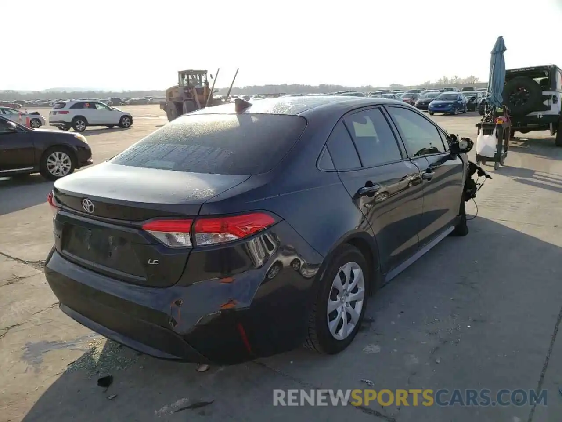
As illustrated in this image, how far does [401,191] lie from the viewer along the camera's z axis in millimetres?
3539

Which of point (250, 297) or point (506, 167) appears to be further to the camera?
point (506, 167)

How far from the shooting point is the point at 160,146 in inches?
125

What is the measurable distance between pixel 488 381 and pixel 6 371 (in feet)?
10.2

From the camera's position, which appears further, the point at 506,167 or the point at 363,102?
the point at 506,167

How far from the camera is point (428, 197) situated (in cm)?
404

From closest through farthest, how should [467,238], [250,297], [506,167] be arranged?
[250,297]
[467,238]
[506,167]

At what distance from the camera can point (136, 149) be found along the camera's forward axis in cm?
327

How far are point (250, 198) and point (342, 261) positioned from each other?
853 mm

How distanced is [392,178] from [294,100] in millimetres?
1007

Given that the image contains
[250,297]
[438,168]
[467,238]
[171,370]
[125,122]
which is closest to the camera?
[250,297]

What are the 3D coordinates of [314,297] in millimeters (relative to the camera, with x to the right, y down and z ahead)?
(201, 518, 2646)

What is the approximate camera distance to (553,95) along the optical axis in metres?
12.2

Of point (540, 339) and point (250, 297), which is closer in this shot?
point (250, 297)

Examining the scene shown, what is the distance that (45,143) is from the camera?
360 inches

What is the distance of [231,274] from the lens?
7.38 feet

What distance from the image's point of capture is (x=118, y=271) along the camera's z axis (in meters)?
2.46

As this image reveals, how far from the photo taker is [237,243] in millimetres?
2246

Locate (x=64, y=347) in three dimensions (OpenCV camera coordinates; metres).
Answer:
(-1.57, 0.99, 3.21)

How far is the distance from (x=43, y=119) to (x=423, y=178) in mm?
29530

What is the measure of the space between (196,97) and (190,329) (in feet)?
60.8

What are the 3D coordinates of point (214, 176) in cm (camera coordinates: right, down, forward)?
(-39, -20, 258)

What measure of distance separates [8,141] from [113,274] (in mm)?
7798
